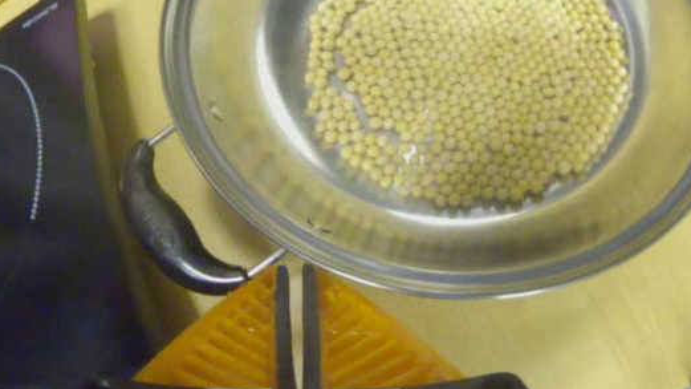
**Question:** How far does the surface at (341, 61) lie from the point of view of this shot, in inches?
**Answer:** About 8.6 in

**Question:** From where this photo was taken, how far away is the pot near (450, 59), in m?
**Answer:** About 0.210 m

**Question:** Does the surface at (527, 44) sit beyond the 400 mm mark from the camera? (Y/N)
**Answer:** N

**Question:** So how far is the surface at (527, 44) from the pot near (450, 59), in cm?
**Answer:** About 4.6 cm

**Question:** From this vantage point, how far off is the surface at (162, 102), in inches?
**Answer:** About 10.0 in

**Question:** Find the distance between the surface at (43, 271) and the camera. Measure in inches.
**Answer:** About 6.8 in

